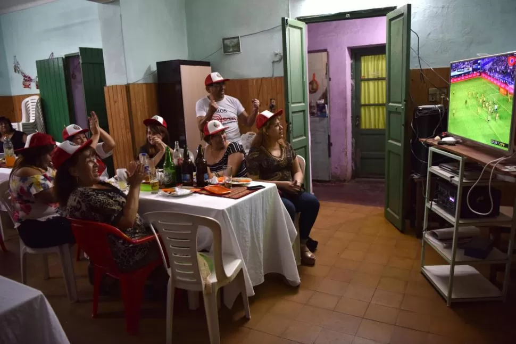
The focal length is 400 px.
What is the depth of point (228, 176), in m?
2.717
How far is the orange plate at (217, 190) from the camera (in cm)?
263.3
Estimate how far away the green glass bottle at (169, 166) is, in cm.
287.9
